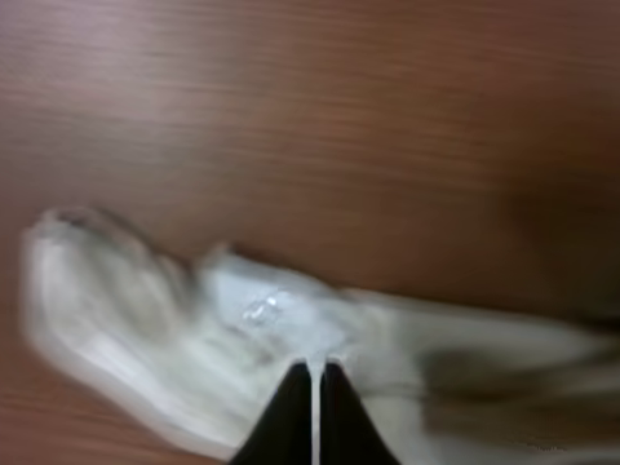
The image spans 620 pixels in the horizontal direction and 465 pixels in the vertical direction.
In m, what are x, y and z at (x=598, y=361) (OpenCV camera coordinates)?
(0.107, 0.048, 0.151)

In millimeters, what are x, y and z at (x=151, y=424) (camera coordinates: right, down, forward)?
(-68, 83, 181)

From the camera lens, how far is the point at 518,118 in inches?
5.37

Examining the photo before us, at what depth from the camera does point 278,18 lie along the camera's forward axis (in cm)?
13.6

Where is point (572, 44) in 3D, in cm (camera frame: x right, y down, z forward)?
(8.3, -5.9, 12.9)

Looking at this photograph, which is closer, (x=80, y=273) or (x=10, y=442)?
(x=80, y=273)

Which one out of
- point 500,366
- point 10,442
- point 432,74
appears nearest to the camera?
point 432,74

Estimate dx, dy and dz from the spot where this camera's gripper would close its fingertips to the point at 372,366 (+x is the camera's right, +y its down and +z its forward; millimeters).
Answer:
(23, 18, 69)

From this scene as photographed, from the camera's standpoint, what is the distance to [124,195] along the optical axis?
0.16m

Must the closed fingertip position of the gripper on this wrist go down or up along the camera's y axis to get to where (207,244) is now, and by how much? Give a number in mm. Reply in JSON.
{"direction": "up", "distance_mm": 29}

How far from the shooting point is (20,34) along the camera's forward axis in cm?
14.5

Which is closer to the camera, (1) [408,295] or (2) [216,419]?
(1) [408,295]

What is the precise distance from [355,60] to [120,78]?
0.08 meters

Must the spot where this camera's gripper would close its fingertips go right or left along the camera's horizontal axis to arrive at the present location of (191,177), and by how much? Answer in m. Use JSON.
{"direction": "left", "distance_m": 0.044}

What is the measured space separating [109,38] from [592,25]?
157 mm

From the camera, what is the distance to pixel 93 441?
7.35 inches

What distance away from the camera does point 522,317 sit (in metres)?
0.15

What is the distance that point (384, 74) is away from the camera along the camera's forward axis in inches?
5.40

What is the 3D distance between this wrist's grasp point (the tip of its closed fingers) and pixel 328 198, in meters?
0.07

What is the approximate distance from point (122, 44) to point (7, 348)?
0.13 m

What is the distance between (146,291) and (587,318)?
0.548 feet

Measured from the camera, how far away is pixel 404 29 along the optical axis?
0.437 feet

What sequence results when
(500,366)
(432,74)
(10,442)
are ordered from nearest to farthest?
(432,74) < (500,366) < (10,442)

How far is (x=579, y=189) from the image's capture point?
0.459ft

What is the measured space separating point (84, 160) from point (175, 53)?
0.169 feet

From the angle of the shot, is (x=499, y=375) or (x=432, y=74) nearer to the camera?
(x=432, y=74)

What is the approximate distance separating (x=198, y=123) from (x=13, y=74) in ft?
0.22
